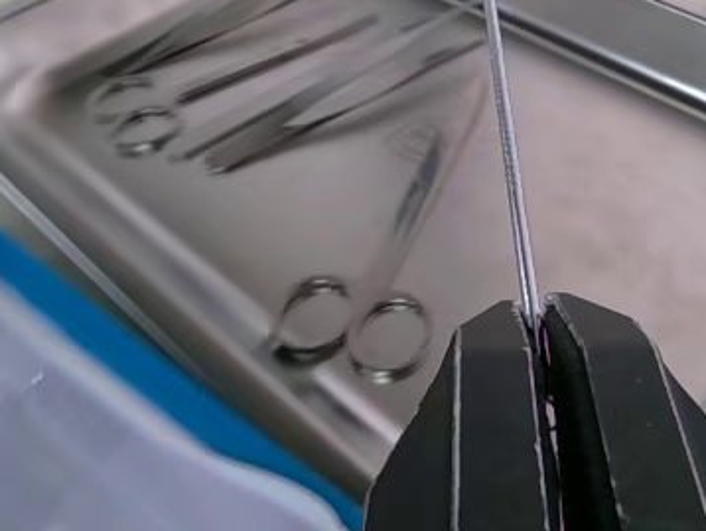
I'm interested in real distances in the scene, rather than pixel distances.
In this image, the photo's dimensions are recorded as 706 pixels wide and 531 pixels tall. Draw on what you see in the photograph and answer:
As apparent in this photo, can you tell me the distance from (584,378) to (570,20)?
9.94 inches

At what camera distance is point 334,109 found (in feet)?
0.919

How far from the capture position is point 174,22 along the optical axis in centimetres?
32.6

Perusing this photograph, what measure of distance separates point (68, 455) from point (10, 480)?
14 mm

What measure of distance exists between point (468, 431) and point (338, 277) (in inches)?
6.24

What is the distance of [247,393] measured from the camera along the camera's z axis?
0.602 feet

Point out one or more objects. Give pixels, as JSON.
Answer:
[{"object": "thin metal rod", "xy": [507, 147]}]

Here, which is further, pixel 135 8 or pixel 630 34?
pixel 135 8

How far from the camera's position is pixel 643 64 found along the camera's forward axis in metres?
0.273

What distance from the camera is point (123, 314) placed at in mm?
205

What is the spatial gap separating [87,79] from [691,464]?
289 mm

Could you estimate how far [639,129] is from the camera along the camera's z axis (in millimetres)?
257

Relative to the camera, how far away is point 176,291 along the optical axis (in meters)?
0.218

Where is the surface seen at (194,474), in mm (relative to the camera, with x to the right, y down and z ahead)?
(-34, 45, 173)

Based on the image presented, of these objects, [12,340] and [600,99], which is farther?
[600,99]

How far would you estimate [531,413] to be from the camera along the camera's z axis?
6.6cm

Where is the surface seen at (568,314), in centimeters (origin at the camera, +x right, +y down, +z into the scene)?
(2.3, 0.5, 8.2)

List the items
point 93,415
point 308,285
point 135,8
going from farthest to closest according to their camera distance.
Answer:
point 135,8 > point 308,285 > point 93,415
